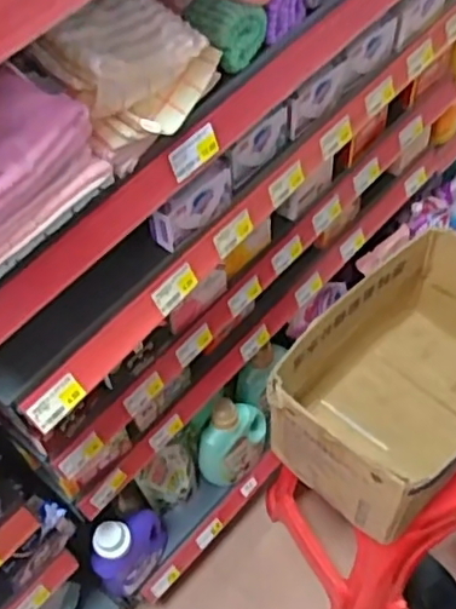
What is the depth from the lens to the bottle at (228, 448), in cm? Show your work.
Edge pixels: (225, 396), (225, 489)
Actual span across the line of sight ≈ 16.9 cm
Apparent span = 489 − 396 = 93 px
Focal length ≈ 710 px
Distance from the camera = focal length × actual span / apparent span = 710 × 16.9 / 93 = 129.0 cm
